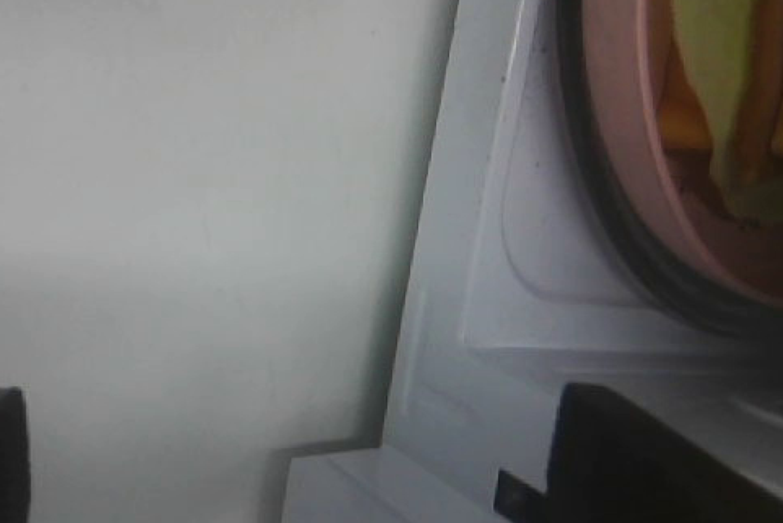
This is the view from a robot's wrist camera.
The turntable at (593, 186) sits 7.0 inches from the gripper's fingertips.
